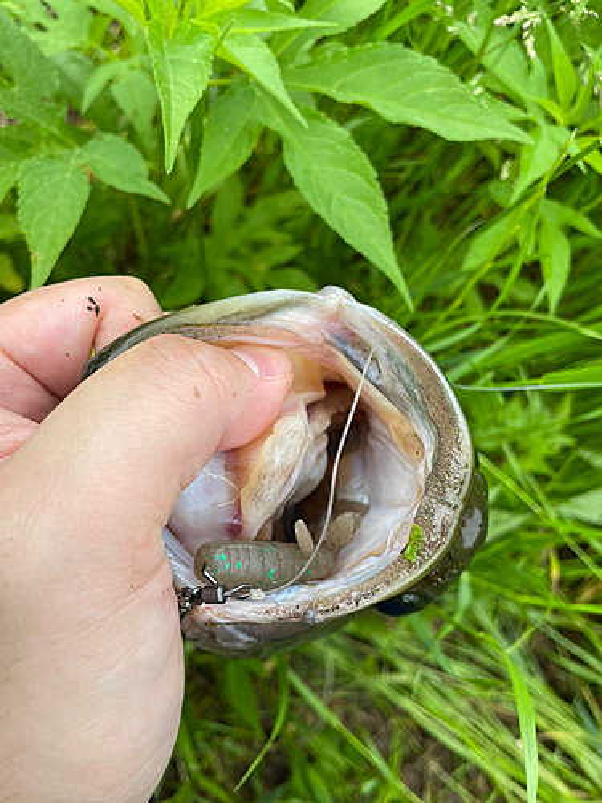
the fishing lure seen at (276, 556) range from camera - 18.1 centimetres
